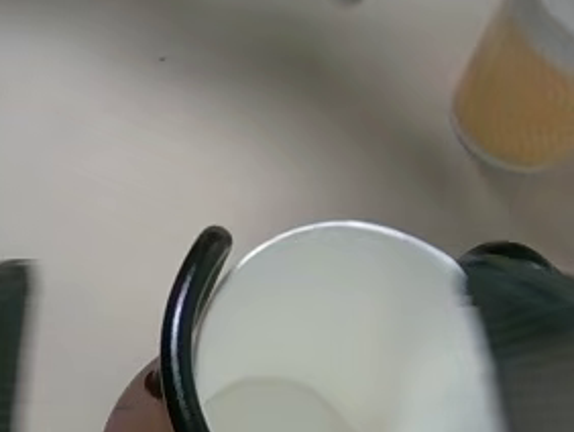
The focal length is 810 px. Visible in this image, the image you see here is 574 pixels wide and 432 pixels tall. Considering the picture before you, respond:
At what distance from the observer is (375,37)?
361mm

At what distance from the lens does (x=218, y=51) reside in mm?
339

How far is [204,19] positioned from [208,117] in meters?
0.051

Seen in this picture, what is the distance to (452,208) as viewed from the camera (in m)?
0.330

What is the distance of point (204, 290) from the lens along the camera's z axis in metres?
0.149

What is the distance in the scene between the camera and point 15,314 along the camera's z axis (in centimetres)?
9.2

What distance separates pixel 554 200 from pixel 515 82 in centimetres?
5.9

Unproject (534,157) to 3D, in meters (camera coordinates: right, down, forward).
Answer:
(0.098, -0.023, 0.339)

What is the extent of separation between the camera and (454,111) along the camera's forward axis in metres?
0.352

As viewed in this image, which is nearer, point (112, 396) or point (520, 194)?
point (112, 396)

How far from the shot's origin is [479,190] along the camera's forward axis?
337 mm

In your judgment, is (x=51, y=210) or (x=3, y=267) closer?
(x=3, y=267)

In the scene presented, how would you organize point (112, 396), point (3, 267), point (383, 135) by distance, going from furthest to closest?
point (383, 135)
point (112, 396)
point (3, 267)

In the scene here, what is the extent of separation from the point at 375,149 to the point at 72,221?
0.126m

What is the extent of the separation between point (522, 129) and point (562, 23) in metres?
0.053

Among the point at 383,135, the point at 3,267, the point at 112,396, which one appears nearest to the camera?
the point at 3,267

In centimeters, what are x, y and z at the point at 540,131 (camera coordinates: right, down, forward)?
(9.6, -3.2, 32.3)

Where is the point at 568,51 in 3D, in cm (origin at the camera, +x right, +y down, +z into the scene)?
(9.5, -5.6, 28.8)

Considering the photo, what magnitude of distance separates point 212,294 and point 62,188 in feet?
0.483

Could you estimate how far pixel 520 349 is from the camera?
9.1cm

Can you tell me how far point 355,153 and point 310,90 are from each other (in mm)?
34

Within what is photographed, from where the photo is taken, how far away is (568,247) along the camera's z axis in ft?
1.096
